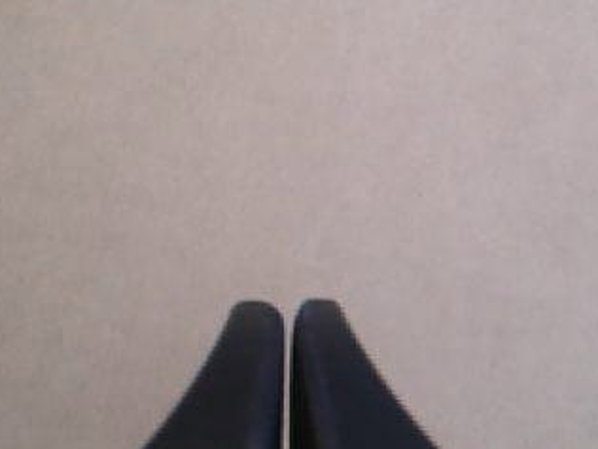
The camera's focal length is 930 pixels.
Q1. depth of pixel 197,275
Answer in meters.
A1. Close to 0.274 m.

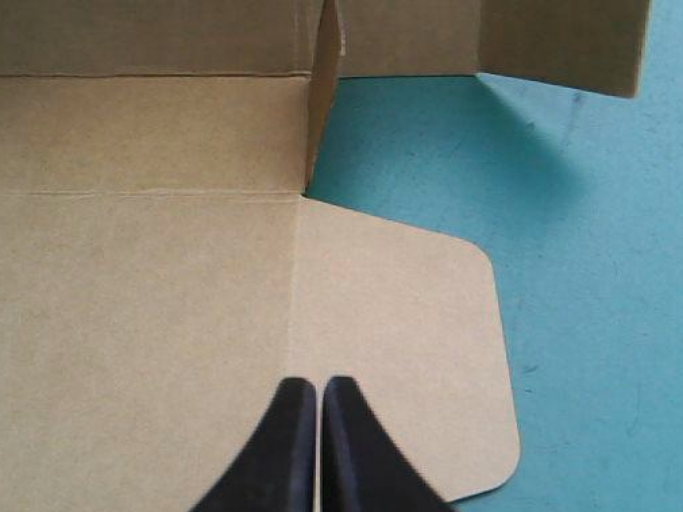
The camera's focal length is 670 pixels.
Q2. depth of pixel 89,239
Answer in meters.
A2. Close to 0.341 m.

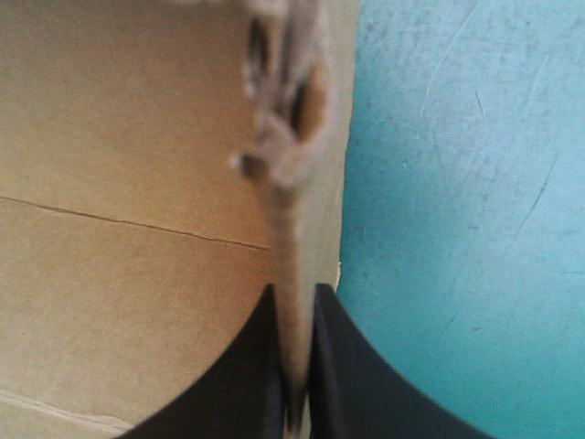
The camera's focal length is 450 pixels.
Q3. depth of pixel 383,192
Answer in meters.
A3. Close to 0.246 m.

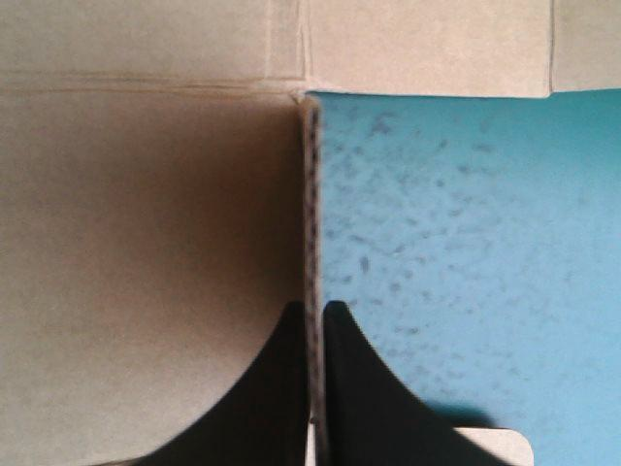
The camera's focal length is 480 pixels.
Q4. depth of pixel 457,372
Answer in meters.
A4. Close to 0.189 m.

